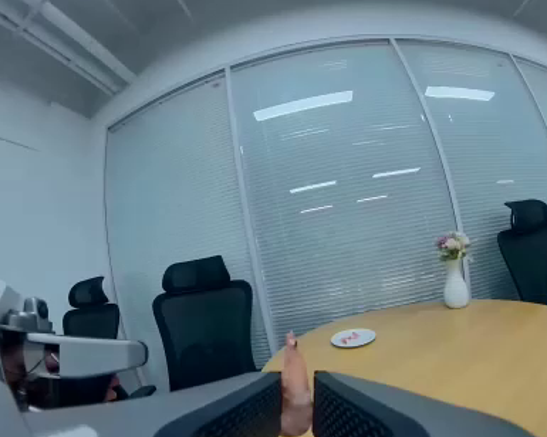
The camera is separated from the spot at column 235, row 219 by 1.17 m.
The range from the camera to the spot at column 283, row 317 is 1.03 m.
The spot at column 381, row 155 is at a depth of 1.05 m.
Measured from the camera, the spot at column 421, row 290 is 0.89 m away.
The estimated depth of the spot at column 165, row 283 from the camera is 1.01 m.
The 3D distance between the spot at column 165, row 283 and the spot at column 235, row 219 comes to 0.49 m.
